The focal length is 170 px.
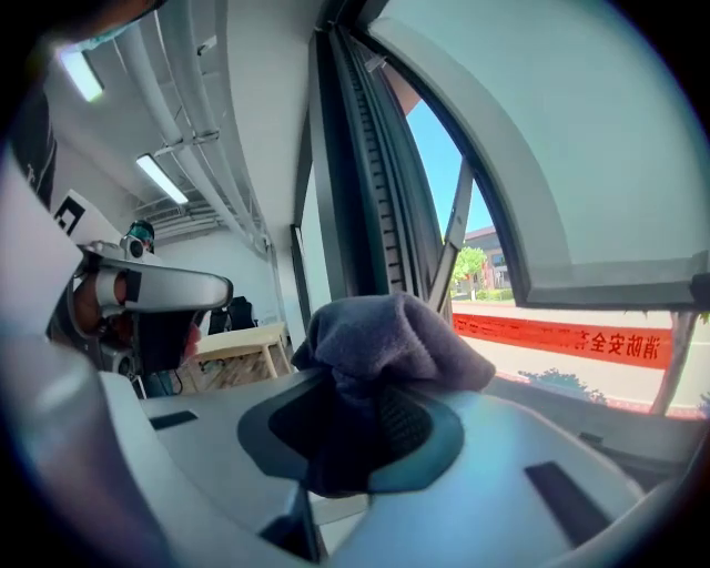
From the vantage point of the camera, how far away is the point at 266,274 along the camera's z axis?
2.804 m

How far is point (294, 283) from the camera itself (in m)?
2.440

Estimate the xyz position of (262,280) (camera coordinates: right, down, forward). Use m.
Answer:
(-1.713, -0.072, 2.788)

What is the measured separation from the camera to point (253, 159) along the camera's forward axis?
67.4 cm

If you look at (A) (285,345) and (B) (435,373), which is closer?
(B) (435,373)

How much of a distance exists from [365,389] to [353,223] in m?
0.141

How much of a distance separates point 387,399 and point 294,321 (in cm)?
259.4

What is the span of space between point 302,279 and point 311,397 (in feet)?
5.609

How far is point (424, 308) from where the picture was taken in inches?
3.44

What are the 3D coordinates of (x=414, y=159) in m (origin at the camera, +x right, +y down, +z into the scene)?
(0.087, -0.191, 0.214)

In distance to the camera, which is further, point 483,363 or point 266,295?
point 266,295

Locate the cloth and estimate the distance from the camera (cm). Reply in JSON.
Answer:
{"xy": [387, 332], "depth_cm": 8.3}

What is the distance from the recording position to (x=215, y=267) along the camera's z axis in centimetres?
256.7

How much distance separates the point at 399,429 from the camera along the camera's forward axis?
6.9 cm

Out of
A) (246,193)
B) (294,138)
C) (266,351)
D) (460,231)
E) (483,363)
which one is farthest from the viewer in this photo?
(246,193)

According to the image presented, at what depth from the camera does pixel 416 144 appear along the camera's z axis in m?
0.215

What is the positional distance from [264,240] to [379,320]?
3320mm

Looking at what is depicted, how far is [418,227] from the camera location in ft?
0.476
